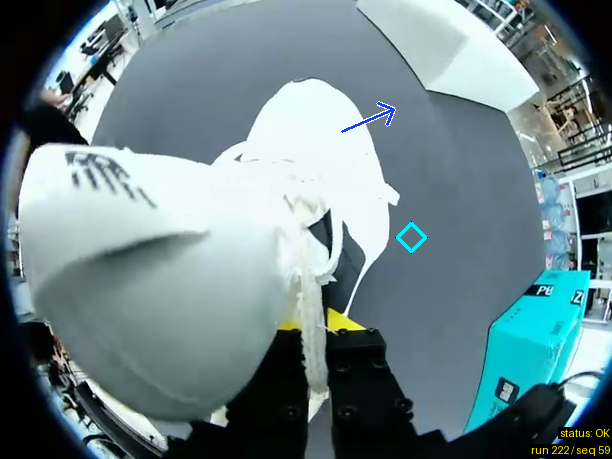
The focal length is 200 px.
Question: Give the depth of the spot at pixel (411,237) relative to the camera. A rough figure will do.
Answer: It's 0.21 metres away.

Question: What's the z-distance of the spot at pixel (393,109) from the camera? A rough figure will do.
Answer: Maybe 0.22 metres.

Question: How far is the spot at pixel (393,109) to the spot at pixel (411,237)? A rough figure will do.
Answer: About 0.18 metres apart.

